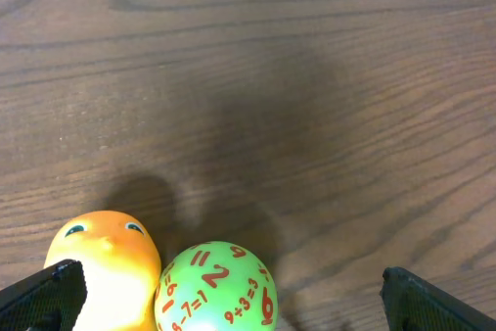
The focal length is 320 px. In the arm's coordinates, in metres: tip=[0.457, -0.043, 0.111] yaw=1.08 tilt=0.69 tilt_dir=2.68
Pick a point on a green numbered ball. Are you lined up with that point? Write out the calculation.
Green numbered ball: pixel (215, 292)
Where the gripper would land if it went straight down: (234, 278)
Gap right in the picture: about -0.009 m
Gap up in the picture: about -0.006 m
Picture right, in the arm's axes = (cos(yaw), sin(yaw)) = (cos(1.08), sin(1.08)) = (0.471, 0.882)
Picture up, in the arm's axes = (-sin(yaw), cos(yaw)) = (-0.882, 0.471)
Move = gap right * picture right + gap up * picture up = -0.009 * (0.471, 0.882) + (-0.006) * (-0.882, 0.471) = (0.001, -0.011) m
Goal = tip + move = (0.457, -0.043) + (0.001, -0.011) = (0.458, -0.054) m
Length of the move = sqrt(0.001^2 + (-0.011)^2) = 0.011 m
Lined up (within 0.02 m)? 0.011 < 0.02, so yes
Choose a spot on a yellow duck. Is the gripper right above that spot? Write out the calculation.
Yellow duck: pixel (104, 239)
Where the gripper would land if it went straight down: (234, 278)
Gap right in the picture: about -0.065 m
Gap up in the picture: about 0.017 m
Picture right, in the arm's axes = (cos(yaw), sin(yaw)) = (cos(1.08), sin(1.08)) = (0.471, 0.882)
Picture up, in the arm's axes = (-sin(yaw), cos(yaw)) = (-0.882, 0.471)
Move = gap right * picture right + gap up * picture up = -0.065 * (0.471, 0.882) + 0.017 * (-0.882, 0.471) = (-0.046, -0.049) m
Goal = tip + move = (0.457, -0.043) + (-0.046, -0.049) = (0.411, -0.092) m
Length of the move = sqrt((-0.046)^2 + (-0.049)^2) = 0.067 m
Lined up (within 0.02 m)? 0.067 >= 0.02, so no
